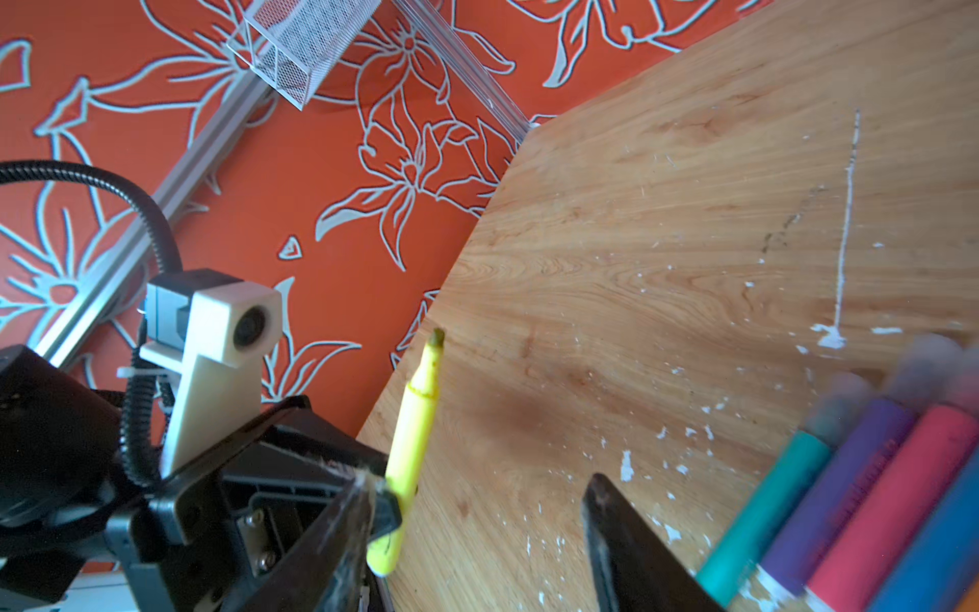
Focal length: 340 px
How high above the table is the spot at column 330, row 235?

21.3 cm

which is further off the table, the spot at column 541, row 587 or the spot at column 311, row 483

the spot at column 311, row 483

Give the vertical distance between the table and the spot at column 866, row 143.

0.0 cm

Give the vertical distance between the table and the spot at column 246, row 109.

40.8 cm

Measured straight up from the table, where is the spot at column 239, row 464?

21.6 cm

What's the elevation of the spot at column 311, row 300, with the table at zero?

18.1 cm

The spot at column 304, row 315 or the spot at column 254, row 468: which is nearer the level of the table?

the spot at column 304, row 315

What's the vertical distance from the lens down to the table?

24.4 cm

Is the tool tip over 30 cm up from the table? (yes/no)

no

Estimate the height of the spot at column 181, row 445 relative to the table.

23.9 cm

